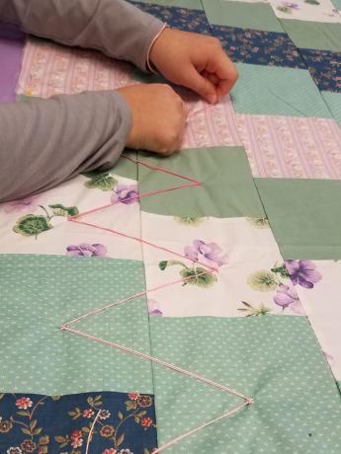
Operator: Please report the distance between the lens and the fabric square at (231, 265). Round it. Reply in plain English.
Robot: The fabric square at (231, 265) appears at a camera distance of 68 centimetres.
Operator: When you look at this picture and think about how far things are from the camera, which would you say is nearer, the mint green square at (213, 190) or the blue patterned square at (259, 46)? Reply in plain English.
Robot: Depth-wise, of the mint green square at (213, 190) and the blue patterned square at (259, 46), the nearer is the mint green square.
